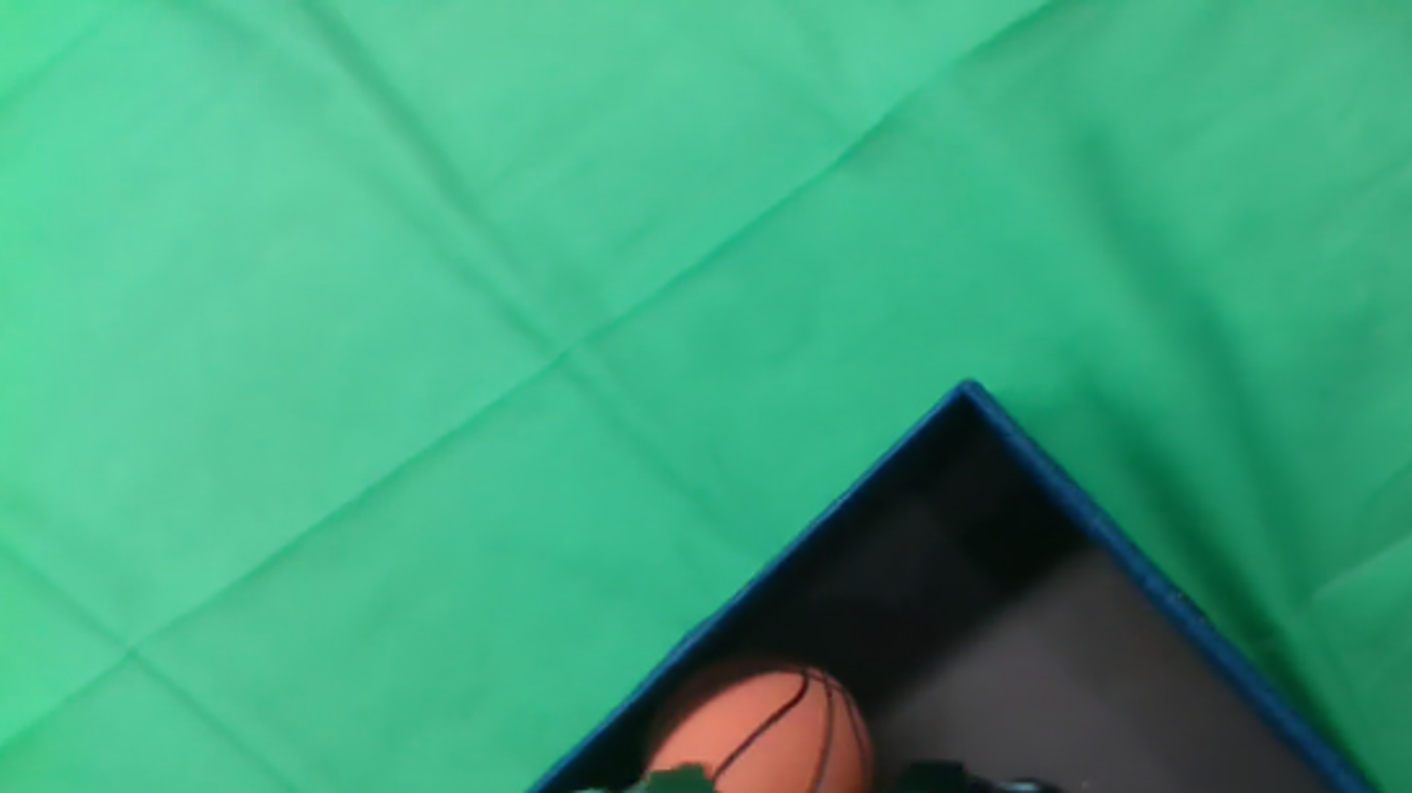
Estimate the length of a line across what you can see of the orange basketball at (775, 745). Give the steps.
Actual span ≈ 5.4 cm
Edge pixels: (653, 755), (868, 739)
Span in pixels = √((868 − 653)² + (755 − 739)²) = 216 px
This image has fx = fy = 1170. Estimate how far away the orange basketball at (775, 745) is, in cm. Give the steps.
Depth = focal length × actual span / span in pixels = 1170 × 5.4 / 216 = 29.2 cm
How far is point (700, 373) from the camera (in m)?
0.355
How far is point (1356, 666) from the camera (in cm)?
31.9
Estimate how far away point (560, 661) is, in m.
0.359
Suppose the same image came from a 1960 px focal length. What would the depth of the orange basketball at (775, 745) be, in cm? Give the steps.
Depth = focal length × actual span / span in pixels = 1960 × 5.4 / 216 = 49.0 cm
